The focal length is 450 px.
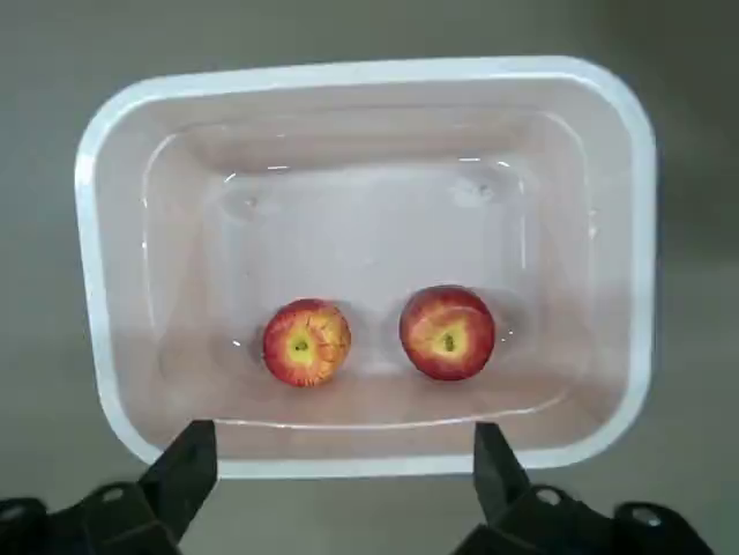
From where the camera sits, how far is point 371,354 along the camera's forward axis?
0.403 metres

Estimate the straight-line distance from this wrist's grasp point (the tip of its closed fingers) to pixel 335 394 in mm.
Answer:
208

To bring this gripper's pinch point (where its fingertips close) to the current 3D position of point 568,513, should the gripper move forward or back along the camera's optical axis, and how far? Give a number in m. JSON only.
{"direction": "back", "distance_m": 0.065}

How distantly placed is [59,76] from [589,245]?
1.498ft

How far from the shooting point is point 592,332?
0.311 meters

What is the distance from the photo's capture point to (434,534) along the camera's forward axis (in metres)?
0.425

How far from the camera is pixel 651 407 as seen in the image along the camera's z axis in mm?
407

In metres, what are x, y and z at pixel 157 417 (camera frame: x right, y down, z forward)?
(-0.139, 0.087, 0.288)

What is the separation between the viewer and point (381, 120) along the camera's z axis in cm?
30.7

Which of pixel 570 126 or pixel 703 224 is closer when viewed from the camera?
pixel 570 126

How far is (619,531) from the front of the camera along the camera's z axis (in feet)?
0.298

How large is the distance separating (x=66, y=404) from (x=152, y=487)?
394mm

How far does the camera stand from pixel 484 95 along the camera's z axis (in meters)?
0.267

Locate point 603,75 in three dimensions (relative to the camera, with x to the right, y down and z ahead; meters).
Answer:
(0.129, -0.116, 0.247)

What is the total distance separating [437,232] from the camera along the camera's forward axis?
1.288 ft

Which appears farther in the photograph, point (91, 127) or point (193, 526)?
point (193, 526)

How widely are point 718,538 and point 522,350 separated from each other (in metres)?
0.266

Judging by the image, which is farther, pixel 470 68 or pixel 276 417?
pixel 276 417

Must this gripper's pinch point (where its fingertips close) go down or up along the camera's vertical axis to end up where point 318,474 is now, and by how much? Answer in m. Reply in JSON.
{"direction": "down", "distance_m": 0.065}

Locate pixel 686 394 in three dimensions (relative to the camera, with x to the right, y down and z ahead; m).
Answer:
(0.288, 0.101, 0.406)

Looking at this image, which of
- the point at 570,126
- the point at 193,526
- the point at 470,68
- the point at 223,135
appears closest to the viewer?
the point at 470,68

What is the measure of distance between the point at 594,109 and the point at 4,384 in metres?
0.537

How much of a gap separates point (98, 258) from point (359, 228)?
203 mm

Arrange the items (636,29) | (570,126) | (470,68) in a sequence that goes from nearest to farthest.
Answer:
(470,68)
(570,126)
(636,29)

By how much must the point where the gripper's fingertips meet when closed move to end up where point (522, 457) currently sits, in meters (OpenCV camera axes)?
(0.099, 0.054, 0.112)

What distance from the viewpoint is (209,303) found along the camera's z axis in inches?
15.82

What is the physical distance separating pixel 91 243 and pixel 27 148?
0.723 ft
